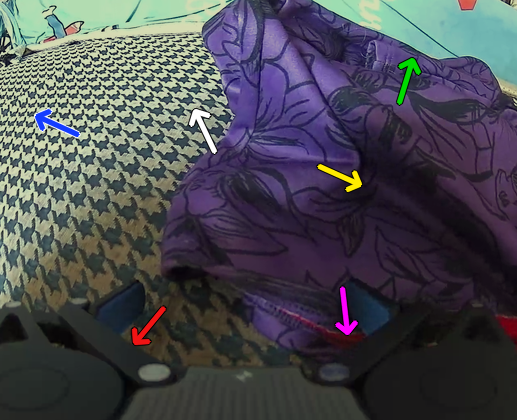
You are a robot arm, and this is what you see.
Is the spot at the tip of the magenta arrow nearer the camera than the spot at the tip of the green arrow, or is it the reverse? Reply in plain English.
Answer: Of the spot at the tip of the magenta arrow and the spot at the tip of the green arrow, nearest the camera position is the spot at the tip of the magenta arrow.
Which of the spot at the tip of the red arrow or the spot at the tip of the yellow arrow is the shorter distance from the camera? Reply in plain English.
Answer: The spot at the tip of the red arrow and the spot at the tip of the yellow arrow differ in depth, and the closer of them is the spot at the tip of the red arrow.
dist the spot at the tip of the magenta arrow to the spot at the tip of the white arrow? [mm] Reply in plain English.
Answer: Straight-line distance, the spot at the tip of the magenta arrow to the spot at the tip of the white arrow: 242 millimeters.
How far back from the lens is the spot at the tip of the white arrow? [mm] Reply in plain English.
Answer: The spot at the tip of the white arrow lies at roughly 284 millimeters from the camera.
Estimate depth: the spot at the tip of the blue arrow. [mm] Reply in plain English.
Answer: From where the picture was taken, the spot at the tip of the blue arrow is about 297 millimeters away.
